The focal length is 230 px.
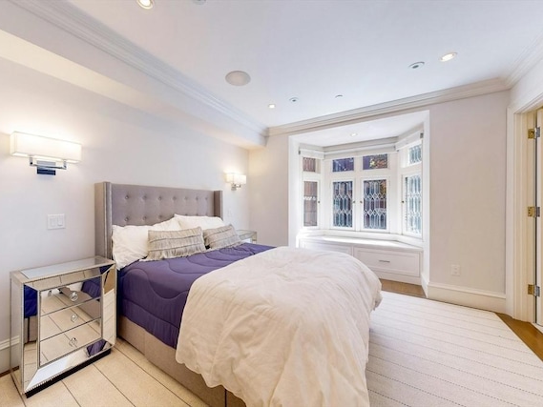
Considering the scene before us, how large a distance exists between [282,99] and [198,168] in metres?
1.54

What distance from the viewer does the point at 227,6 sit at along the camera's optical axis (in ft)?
5.20

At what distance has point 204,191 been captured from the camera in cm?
340

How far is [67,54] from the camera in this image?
1661 millimetres

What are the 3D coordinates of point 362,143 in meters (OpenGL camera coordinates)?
(1.77, 1.19, -4.59)

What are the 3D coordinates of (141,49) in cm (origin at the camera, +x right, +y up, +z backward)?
(-117, 138, -199)

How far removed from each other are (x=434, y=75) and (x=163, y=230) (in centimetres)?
343

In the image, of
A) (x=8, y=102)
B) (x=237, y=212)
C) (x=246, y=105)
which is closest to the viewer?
(x=8, y=102)

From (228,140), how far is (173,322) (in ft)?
9.74

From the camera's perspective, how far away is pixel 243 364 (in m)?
1.11

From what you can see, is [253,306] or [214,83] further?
[214,83]

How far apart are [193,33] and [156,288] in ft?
6.64

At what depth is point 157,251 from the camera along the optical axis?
212cm

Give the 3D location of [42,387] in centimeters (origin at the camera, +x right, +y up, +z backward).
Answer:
(-155, -124, -147)

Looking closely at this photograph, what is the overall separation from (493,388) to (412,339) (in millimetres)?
590

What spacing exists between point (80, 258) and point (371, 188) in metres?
4.65

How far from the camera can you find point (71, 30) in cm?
165

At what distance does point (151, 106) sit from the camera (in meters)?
2.47

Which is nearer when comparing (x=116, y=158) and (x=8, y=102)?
(x=8, y=102)

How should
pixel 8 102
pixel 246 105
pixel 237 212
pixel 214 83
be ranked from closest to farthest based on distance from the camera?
pixel 8 102, pixel 214 83, pixel 246 105, pixel 237 212

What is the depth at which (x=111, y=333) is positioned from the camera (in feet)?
6.01

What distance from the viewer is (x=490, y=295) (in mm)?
2769

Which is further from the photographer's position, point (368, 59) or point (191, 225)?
point (191, 225)
